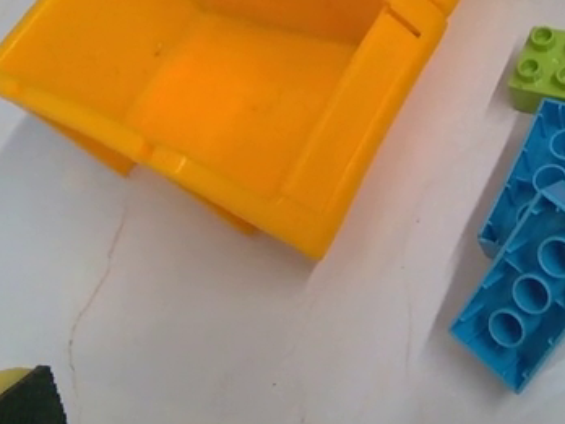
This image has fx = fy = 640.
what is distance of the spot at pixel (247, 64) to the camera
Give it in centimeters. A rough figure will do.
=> approx. 35 cm
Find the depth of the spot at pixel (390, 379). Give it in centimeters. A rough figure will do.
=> approx. 25 cm
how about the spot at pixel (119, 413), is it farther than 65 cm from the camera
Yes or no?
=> no
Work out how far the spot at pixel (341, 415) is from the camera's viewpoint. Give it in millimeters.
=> approx. 248 mm
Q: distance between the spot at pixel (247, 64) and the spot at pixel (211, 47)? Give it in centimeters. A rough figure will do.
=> approx. 3 cm
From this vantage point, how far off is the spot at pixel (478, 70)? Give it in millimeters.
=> approx. 283 mm
